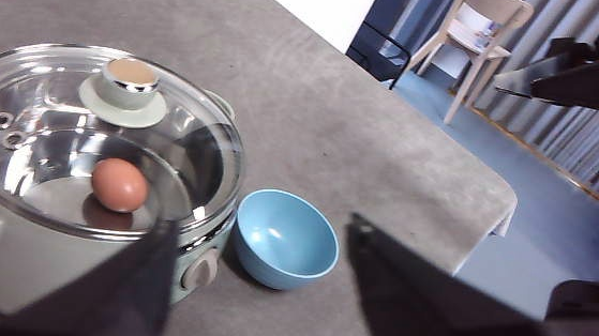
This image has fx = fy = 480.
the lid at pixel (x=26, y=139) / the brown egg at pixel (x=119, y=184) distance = 9.0 centimeters
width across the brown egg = 4.8 centimeters
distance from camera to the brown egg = 43.8 centimeters
